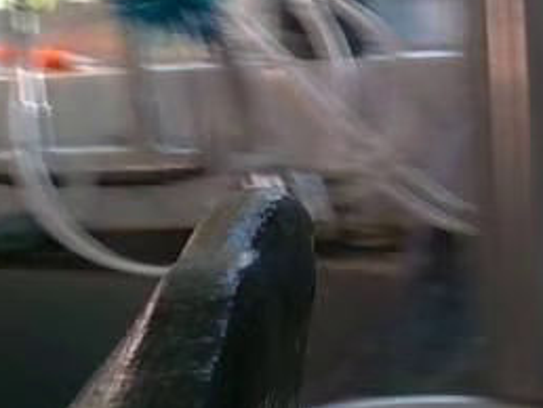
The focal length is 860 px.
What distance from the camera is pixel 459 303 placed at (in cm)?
48.1

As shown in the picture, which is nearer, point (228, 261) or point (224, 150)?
point (228, 261)

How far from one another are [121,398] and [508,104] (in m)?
0.250

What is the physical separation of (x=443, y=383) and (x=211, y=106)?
0.321 m

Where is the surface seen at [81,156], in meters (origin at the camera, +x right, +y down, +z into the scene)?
(-0.137, -0.036, 0.643)

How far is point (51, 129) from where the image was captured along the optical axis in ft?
2.265

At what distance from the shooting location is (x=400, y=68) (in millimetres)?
587

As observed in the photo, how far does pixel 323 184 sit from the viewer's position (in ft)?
1.554

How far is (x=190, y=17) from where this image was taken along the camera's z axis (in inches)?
17.45

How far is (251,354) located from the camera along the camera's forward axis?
7.0cm

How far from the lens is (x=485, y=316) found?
321 mm

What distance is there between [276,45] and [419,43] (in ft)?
0.359

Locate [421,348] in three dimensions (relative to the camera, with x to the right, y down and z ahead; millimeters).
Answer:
(78, 74, 431)

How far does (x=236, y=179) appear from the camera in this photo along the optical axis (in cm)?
64.8

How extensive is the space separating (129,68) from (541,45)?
40.3 cm

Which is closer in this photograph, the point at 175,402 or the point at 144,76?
the point at 175,402

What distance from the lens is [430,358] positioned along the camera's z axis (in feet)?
1.367

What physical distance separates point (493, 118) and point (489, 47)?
2.6 cm

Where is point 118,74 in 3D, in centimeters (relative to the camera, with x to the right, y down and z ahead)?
(-11.7, -10.2, 67.6)

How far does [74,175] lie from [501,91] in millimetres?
421
